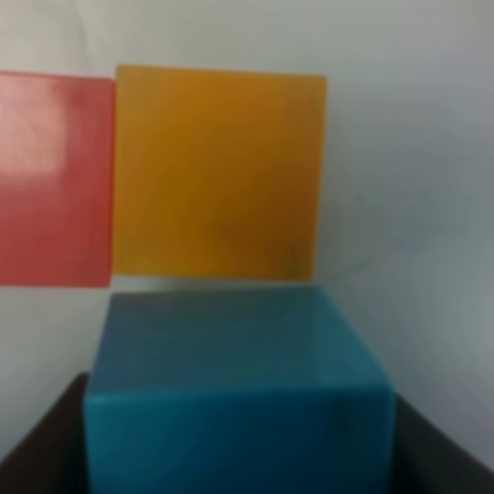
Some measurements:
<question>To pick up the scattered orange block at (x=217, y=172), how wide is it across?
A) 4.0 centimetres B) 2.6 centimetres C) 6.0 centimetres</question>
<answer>A</answer>
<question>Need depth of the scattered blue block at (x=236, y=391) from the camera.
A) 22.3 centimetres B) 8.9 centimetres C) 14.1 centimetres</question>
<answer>B</answer>
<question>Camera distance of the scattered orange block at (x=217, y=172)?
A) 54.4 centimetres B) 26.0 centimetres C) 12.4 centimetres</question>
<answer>C</answer>
